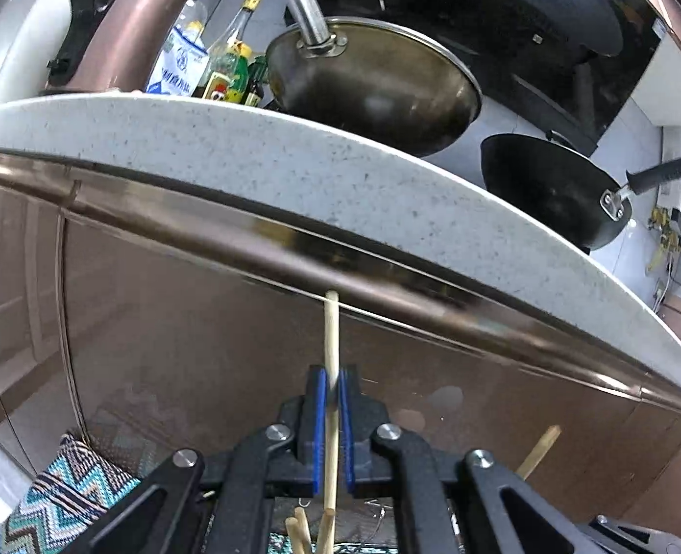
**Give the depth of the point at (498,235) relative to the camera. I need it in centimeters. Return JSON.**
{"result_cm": 13.6}

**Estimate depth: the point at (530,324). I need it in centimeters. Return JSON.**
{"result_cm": 15.4}

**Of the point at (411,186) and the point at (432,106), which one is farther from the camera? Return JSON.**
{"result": "point at (432,106)"}

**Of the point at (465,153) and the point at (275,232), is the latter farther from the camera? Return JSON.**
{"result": false}

